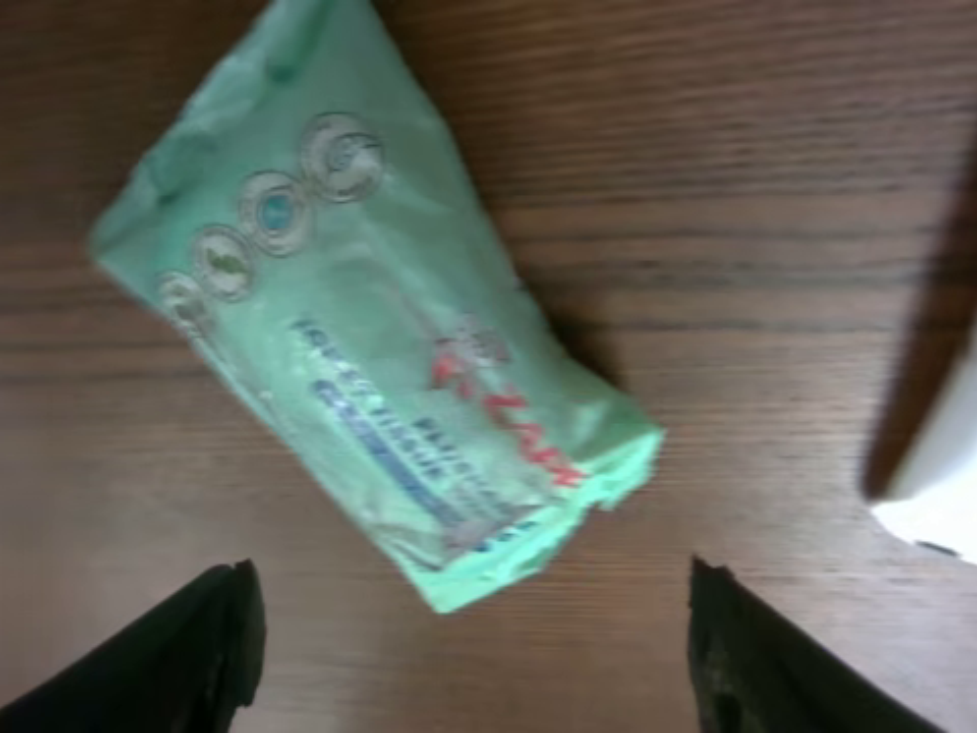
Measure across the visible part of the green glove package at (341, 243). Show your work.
Physical size ≈ 10.4 cm
Opposite edges: (196, 94), (593, 504)
Size in pixels = sqrt((593 - 196)^2 + (504 - 94)^2) = 571 px
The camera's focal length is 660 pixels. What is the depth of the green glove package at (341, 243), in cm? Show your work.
Distance from the camera = focal length * physical size / size in pixels = 660 * 10.4 / 571 = 12.0 cm
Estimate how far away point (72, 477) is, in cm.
19.4
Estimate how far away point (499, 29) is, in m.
0.119
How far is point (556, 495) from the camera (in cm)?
12.3
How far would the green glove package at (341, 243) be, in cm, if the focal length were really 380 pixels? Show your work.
Distance from the camera = focal length * physical size / size in pixels = 380 * 10.4 / 571 = 6.9 cm
